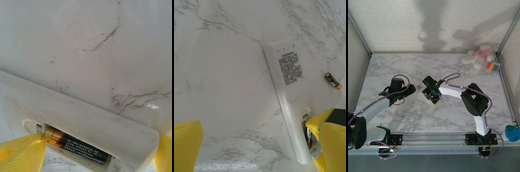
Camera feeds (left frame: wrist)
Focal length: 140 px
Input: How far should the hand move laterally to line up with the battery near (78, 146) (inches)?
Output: left 0.5 in
